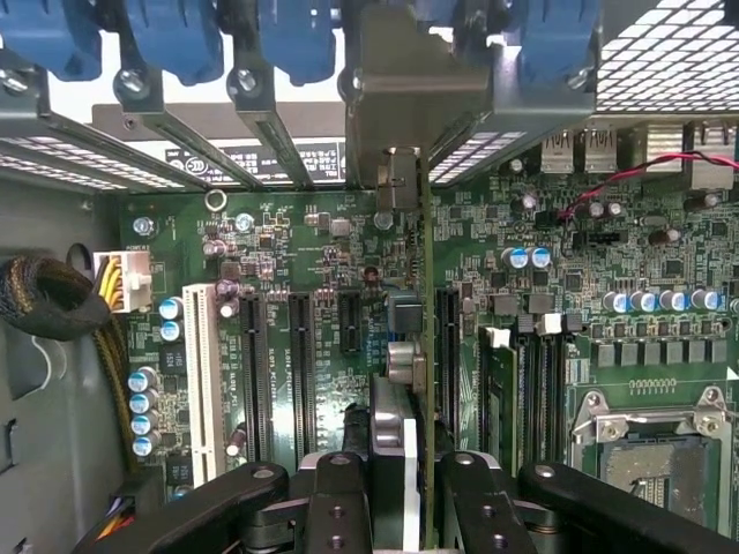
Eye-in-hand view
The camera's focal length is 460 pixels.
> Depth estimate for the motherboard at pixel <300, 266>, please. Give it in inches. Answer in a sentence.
The depth of the motherboard at pixel <300, 266> is 7.6 inches.
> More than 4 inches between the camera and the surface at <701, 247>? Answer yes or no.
Yes
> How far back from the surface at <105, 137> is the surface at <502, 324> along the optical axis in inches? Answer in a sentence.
The depth gap between the surface at <105, 137> and the farther surface at <502, 324> is 3.8 inches.
